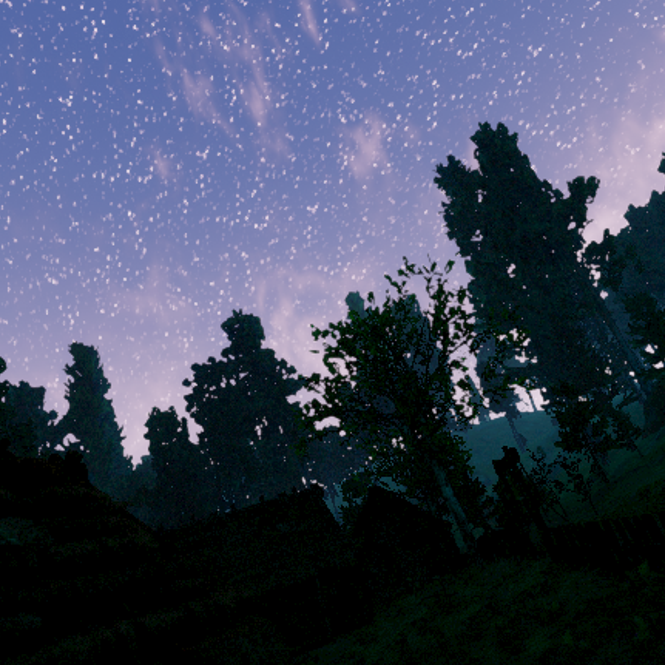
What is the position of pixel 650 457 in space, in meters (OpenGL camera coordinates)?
(31.80, -12.51, -46.48)

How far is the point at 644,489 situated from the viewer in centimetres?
3123

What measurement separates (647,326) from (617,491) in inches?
1186

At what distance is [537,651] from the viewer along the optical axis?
9.82m

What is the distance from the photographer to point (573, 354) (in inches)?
3040

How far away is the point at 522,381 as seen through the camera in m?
28.8

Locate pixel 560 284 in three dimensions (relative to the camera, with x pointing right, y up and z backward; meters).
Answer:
(37.14, 7.49, -78.68)

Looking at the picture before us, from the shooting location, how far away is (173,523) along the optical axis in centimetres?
7809

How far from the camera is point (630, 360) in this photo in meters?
74.4

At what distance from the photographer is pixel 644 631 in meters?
7.05

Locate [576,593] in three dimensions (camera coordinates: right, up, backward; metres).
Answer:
(6.03, -6.43, -11.29)

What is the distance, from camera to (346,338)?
27040mm

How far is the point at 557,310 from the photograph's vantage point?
7733 centimetres
